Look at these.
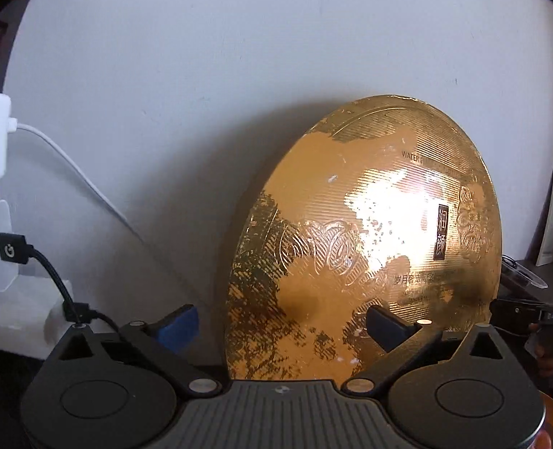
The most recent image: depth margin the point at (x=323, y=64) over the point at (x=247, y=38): 1 inch
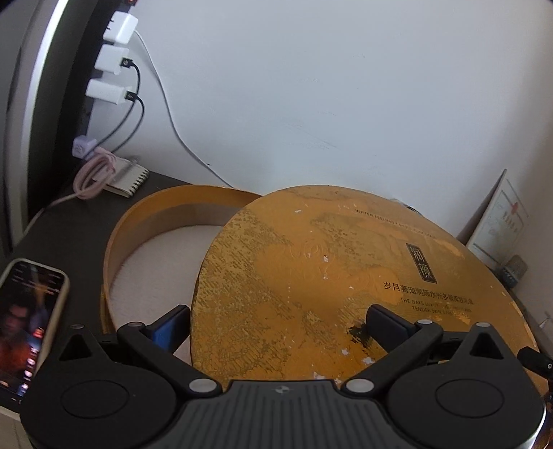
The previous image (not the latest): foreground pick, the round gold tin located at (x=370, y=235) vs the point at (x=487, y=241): the round gold tin located at (x=370, y=235)
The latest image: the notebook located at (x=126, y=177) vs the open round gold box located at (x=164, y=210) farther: the notebook
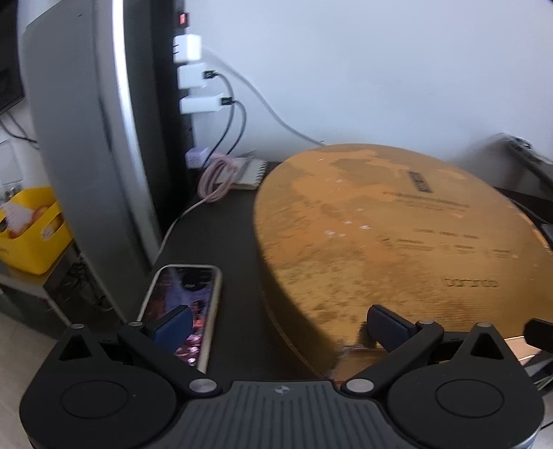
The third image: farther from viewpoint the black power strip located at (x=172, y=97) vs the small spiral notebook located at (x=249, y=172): the small spiral notebook
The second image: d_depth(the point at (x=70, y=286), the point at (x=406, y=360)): 6 inches
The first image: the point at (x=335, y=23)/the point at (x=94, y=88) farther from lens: the point at (x=335, y=23)
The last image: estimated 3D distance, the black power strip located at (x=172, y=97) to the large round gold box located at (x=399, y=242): 16 inches
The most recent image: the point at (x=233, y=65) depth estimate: 18 inches
